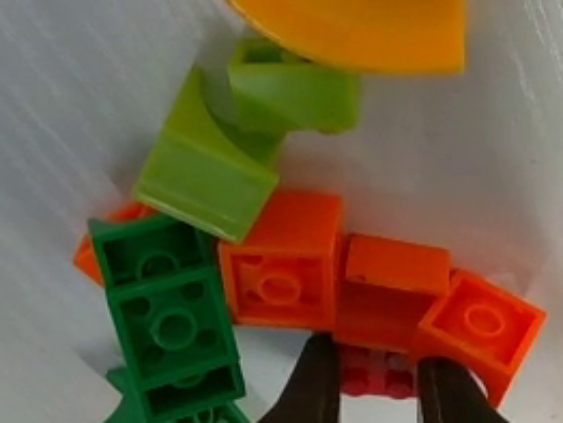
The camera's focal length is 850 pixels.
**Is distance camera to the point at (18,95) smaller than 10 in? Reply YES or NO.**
YES.

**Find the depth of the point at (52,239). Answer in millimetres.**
Roughly 142 mm from the viewpoint.

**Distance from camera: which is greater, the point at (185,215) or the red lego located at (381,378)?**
That's the red lego located at (381,378).

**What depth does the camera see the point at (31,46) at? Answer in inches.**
Its depth is about 4.7 in.

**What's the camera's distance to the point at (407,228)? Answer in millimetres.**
Around 128 mm.

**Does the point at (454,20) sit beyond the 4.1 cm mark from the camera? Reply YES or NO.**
YES.

